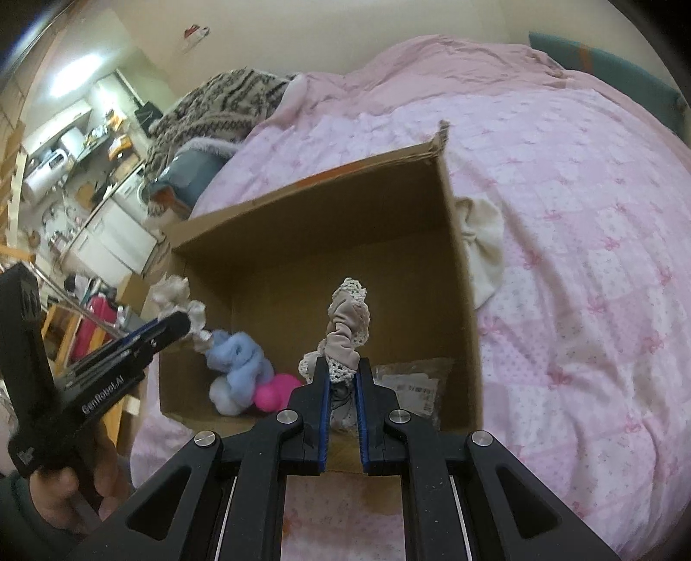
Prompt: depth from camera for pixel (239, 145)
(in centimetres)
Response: 63.9 centimetres.

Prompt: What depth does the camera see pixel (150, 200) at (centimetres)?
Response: About 46.4 centimetres.

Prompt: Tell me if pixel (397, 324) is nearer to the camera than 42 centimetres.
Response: Yes

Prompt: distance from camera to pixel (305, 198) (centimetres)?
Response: Close to 18.6 centimetres.

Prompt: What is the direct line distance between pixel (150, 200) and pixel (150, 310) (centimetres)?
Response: Estimated: 161.0 centimetres.

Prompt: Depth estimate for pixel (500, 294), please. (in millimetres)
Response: Depth: 238 millimetres.

